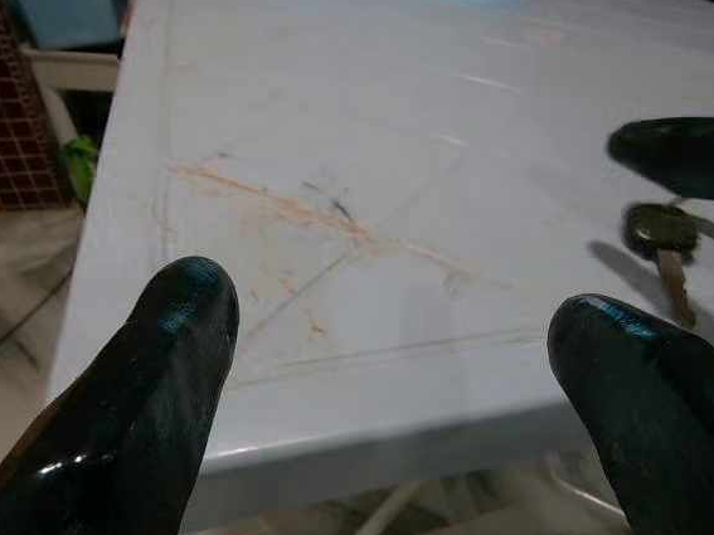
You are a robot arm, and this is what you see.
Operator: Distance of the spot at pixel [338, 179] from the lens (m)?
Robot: Approx. 0.268m.
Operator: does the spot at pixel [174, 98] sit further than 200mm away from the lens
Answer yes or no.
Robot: Yes.
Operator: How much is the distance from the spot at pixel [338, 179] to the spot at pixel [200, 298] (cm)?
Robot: Approx. 18.9cm.
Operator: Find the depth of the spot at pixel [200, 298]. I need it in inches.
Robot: Approx. 3.4in.
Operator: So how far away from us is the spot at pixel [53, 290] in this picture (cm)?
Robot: Approx. 107.3cm.
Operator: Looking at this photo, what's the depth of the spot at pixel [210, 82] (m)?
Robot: Approx. 0.348m.
